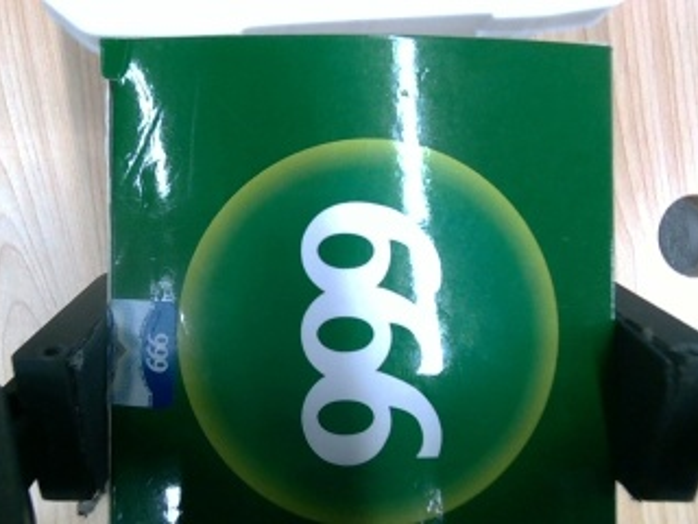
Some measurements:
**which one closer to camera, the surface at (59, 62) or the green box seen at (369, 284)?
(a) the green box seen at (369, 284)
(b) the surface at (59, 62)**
a

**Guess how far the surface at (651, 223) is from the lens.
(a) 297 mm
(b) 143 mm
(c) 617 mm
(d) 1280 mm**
a

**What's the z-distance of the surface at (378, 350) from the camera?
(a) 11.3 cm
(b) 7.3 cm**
b

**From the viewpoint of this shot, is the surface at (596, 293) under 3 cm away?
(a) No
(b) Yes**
a

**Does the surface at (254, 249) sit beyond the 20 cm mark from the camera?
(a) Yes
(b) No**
b

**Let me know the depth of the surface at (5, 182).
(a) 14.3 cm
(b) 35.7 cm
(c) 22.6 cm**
c

